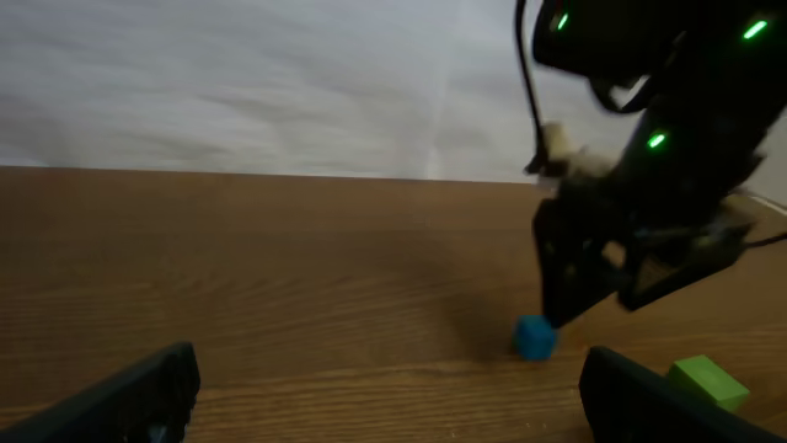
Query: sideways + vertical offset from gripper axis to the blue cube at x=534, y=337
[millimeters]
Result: right by 119 millimetres / down by 173 millimetres
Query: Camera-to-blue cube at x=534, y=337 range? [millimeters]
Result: 350 millimetres
